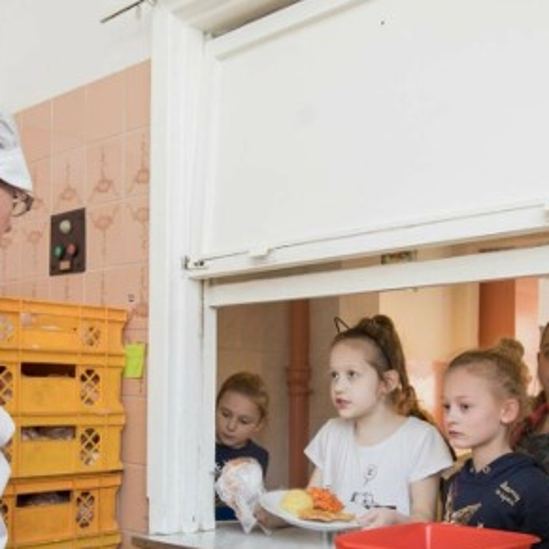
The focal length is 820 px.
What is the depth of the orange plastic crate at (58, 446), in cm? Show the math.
Opposite edges: (6, 451), (122, 442)
Actual span: about 30.2 cm
Span in pixels = sqrt((122 - 6)^2 + (451 - 442)^2) = 116 px
Depth = focal length * actual span / span in pixels = 820 * 30.2 / 116 = 213.5 cm
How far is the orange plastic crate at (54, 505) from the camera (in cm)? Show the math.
Opposite edges: (2, 513), (118, 503)
Actual span: about 30.2 cm
Span in pixels = sqrt((118 - 2)^2 + (513 - 503)^2) = 116 px
Depth = focal length * actual span / span in pixels = 820 * 30.2 / 116 = 213.5 cm
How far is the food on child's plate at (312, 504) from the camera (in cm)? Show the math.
Opposite edges: (281, 507), (354, 516)
Actual span: about 16.9 cm
Span in pixels = sqrt((354 - 281)^2 + (516 - 507)^2) = 74 px
Depth = focal length * actual span / span in pixels = 820 * 16.9 / 74 = 187.3 cm
